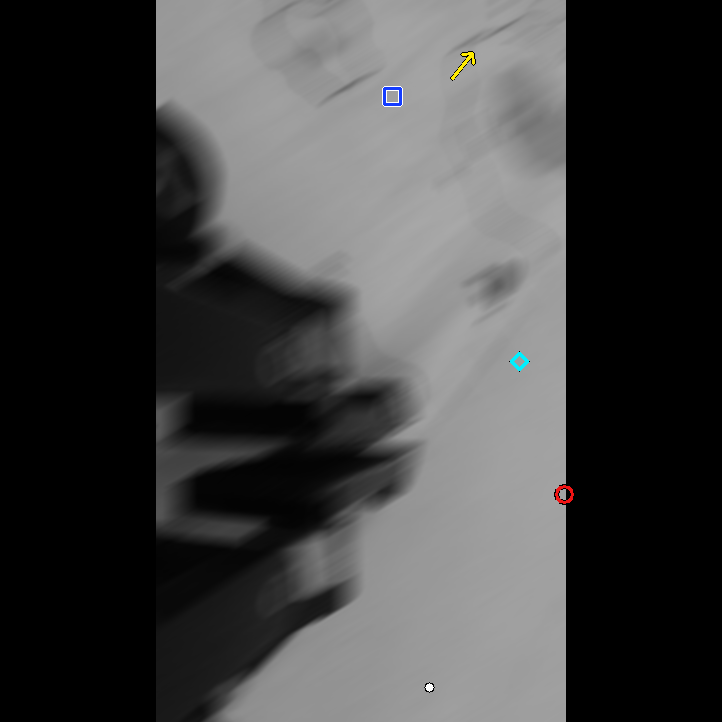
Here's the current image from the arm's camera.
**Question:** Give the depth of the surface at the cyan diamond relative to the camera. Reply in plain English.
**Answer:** The range from the camera to the surface at the cyan diamond is 148 millimeters.

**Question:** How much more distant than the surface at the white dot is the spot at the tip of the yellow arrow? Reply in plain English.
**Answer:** Relative to the surface at the white dot, the spot at the tip of the yellow arrow is further back by 60 millimeters.

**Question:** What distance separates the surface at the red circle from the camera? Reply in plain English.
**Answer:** The surface at the red circle sits 143 millimeters from the camera.

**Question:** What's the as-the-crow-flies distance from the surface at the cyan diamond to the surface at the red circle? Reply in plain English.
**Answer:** From the surface at the cyan diamond to the surface at the red circle it is 40 millimeters.

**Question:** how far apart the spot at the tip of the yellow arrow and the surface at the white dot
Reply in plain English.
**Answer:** In the real scene, the spot at the tip of the yellow arrow and the surface at the white dot are separated by 186 millimeters, point to point.

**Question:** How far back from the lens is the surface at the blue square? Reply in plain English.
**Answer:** The depth of the surface at the blue square is 152 millimeters.

